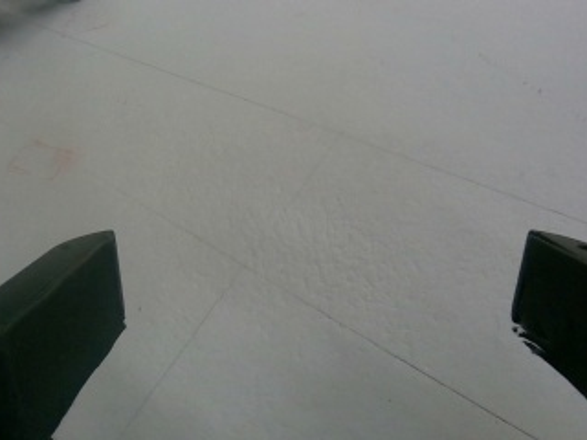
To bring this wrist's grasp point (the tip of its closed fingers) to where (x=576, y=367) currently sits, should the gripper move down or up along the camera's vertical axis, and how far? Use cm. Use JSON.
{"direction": "down", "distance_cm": 2.2}

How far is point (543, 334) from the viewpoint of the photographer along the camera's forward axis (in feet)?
0.283

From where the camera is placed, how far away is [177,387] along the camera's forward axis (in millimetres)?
172

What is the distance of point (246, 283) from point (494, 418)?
0.374ft

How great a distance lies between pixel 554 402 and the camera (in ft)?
0.485

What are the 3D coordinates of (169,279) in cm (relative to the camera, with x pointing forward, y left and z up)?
(19.9, 6.3, -3.0)

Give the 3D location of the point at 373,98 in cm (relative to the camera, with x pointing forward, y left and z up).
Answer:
(23.7, -4.7, 7.2)

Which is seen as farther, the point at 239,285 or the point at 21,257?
the point at 21,257

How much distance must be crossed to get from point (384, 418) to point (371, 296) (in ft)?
0.162

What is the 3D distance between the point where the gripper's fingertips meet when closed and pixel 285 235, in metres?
0.089

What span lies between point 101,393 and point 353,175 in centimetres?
16.0

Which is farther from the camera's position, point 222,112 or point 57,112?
point 57,112

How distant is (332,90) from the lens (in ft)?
0.805

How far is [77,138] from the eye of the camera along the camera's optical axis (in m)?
0.263

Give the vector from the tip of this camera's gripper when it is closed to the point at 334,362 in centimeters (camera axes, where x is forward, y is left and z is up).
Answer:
(5.4, -1.2, -5.3)

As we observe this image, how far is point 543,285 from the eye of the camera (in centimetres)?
8.5

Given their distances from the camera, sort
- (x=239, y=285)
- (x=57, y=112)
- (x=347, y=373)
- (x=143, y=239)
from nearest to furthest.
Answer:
(x=347, y=373), (x=239, y=285), (x=143, y=239), (x=57, y=112)

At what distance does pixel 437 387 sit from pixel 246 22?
0.884 ft

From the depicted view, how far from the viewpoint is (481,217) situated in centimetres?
18.8

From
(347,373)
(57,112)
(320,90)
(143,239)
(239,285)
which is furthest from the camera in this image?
(57,112)

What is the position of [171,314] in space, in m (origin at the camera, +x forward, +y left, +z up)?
(0.190, 0.059, -0.045)

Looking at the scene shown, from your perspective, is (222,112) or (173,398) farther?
(222,112)

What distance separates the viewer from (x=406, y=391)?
0.517 feet

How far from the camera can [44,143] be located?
10.49 inches

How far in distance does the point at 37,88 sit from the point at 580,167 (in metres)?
0.359

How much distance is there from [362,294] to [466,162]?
3.47 inches

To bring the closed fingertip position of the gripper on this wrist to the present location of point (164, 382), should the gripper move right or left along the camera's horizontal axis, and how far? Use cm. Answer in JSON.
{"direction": "left", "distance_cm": 6.2}
